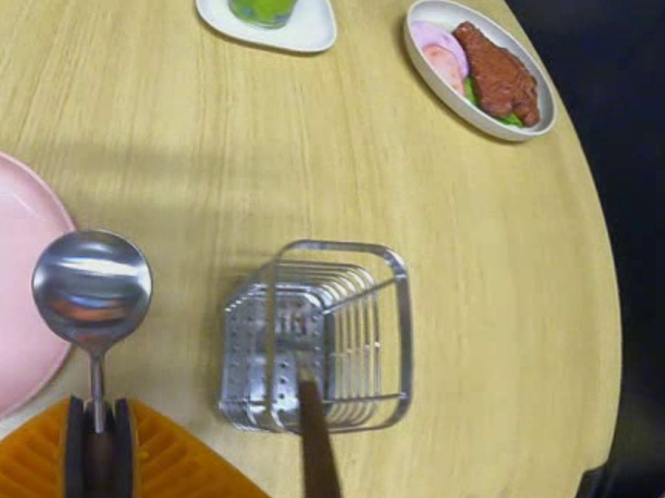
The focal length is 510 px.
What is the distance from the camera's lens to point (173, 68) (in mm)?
375

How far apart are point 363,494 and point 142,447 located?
24.9 centimetres

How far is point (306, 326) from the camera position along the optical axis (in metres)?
0.324

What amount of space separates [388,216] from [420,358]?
0.125 metres

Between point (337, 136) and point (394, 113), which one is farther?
point (394, 113)

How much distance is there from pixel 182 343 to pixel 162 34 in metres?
0.300

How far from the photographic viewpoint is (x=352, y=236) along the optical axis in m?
0.379

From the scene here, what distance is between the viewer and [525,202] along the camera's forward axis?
0.479 meters

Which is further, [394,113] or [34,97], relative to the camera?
[394,113]

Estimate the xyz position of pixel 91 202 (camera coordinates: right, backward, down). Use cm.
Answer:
(-15.5, -30.0, -3.4)

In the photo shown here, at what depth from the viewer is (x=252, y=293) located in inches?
11.18

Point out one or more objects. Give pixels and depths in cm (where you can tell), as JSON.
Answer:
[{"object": "fork", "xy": [318, 443]}, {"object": "spoon", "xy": [94, 292], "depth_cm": 12.9}, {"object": "wire cutlery holder", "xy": [324, 333]}, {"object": "round wooden table", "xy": [181, 90], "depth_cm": 36.9}]

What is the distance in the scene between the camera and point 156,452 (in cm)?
11.0

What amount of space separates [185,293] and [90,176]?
0.371 ft

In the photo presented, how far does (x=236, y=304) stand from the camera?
29.0 centimetres

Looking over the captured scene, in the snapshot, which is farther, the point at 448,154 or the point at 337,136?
the point at 448,154

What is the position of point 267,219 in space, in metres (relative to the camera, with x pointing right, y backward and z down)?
(-0.045, -0.354, -0.023)

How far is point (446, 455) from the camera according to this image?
0.346m
